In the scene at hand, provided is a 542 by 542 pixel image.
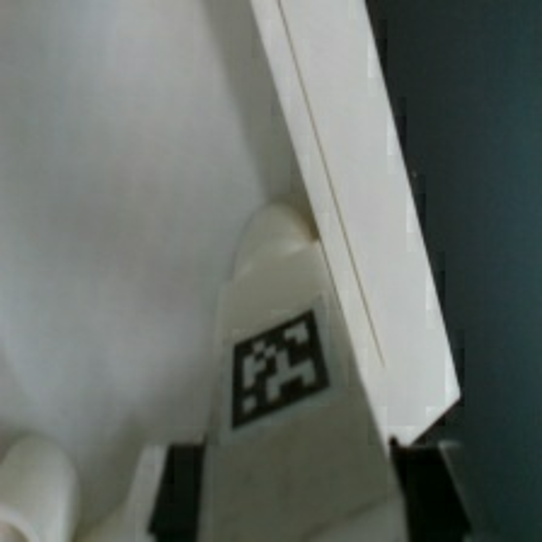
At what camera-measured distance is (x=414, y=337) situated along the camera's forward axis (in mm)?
128

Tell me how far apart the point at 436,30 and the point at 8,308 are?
17.2 cm

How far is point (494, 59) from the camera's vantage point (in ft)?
0.456

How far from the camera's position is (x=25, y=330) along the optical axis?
152mm

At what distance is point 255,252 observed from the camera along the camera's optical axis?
13.0cm

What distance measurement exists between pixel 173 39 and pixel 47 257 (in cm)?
6.8

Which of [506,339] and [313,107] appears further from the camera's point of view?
[506,339]

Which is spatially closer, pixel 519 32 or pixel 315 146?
pixel 315 146

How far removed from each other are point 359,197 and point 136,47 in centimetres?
8.1

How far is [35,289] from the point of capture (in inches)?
5.86

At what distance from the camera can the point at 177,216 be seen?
0.145m

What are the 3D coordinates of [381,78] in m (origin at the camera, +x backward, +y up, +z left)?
(-0.111, 0.031, -0.031)

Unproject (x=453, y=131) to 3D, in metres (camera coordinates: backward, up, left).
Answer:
(-0.144, 0.028, -0.067)

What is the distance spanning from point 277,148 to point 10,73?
0.094 meters

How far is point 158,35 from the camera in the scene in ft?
0.435

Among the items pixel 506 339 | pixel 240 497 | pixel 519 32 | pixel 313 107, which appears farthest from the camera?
pixel 506 339

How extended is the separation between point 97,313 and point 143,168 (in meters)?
0.039

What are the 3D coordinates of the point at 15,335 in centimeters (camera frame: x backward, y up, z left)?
(-15.2, -1.5, 10.3)

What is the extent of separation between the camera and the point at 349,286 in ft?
0.406

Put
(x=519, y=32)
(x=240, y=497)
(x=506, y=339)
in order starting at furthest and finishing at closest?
(x=506, y=339) > (x=519, y=32) > (x=240, y=497)

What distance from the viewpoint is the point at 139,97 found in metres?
0.136

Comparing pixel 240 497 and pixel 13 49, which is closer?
pixel 240 497

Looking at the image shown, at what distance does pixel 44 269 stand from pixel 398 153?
0.131m
